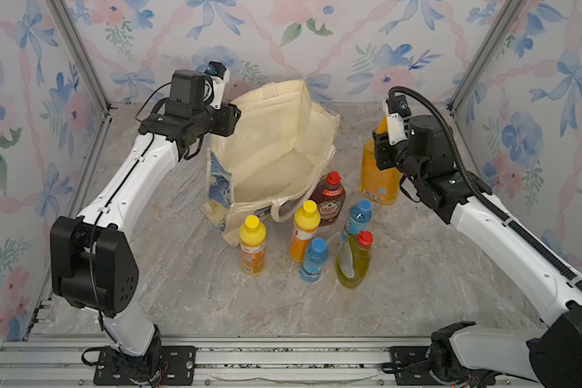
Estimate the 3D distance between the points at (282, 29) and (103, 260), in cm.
81.3
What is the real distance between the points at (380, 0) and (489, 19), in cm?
31.7
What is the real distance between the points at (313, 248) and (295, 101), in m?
0.366
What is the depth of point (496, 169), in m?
1.068
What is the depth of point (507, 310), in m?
0.835
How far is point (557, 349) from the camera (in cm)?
42.1
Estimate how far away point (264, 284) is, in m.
0.868
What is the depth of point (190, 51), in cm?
111.1
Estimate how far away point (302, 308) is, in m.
0.836
